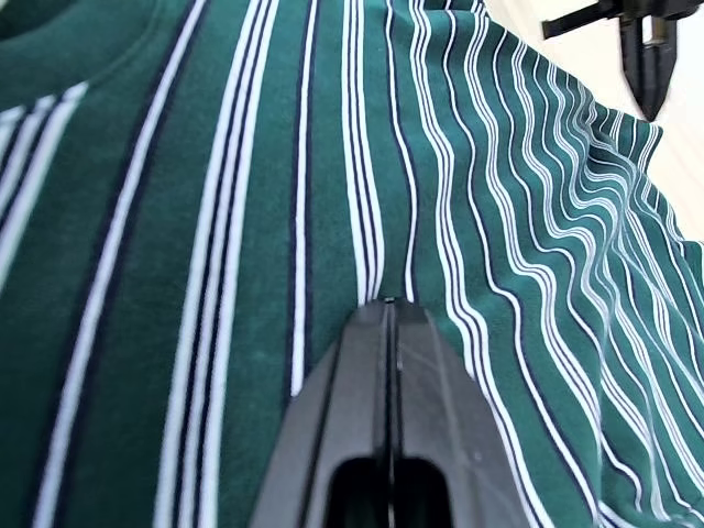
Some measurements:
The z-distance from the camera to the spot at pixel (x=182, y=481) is 7.5 cm.
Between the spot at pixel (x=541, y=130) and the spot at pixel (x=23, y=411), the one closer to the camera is the spot at pixel (x=23, y=411).
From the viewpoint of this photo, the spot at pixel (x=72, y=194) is 7.7 cm away.
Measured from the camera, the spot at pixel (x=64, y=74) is 8.2 cm away.
